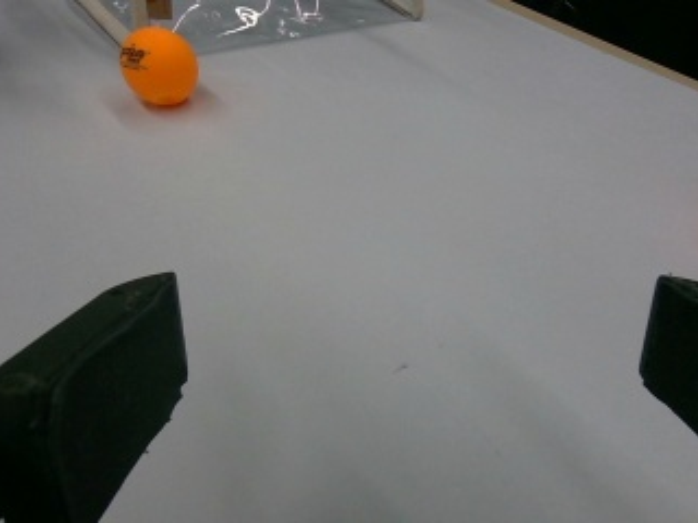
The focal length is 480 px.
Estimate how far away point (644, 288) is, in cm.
21.4
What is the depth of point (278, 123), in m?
0.275
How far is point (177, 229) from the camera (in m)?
0.205
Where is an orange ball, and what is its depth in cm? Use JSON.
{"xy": [160, 64], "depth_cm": 24.6}
